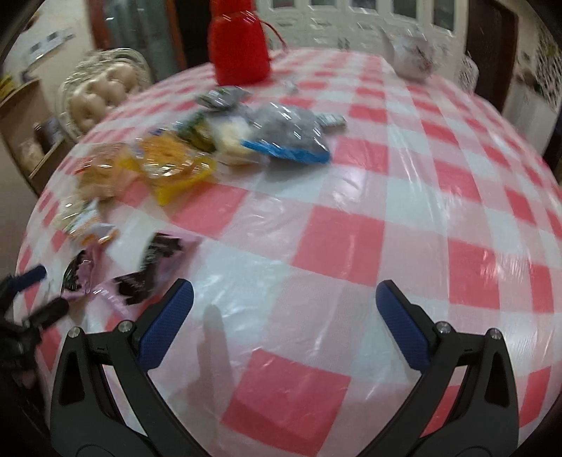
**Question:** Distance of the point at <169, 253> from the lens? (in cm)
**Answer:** approx. 13.0 cm

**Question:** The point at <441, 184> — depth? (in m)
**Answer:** approx. 0.166 m

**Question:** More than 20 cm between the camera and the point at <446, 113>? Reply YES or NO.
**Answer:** YES

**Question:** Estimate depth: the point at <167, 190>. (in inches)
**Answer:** approx. 6.6 in

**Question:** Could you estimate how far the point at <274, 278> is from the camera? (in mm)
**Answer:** approx. 129 mm

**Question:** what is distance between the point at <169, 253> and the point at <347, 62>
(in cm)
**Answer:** approx. 68.8 cm

